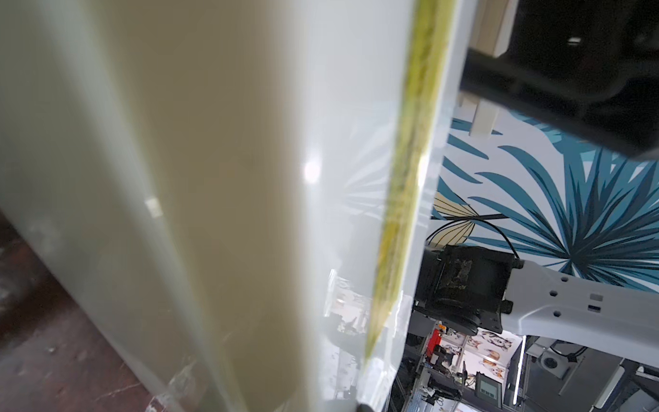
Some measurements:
**Say how far the spot at 97,327 is from the spot at 650,237. [m]**
0.782

**Tell me the distance between the camera and the spot at 650,237. [m]**
0.610

**The spot at 106,338: more than 0.2m from the lens or not? (Y/N)**
N

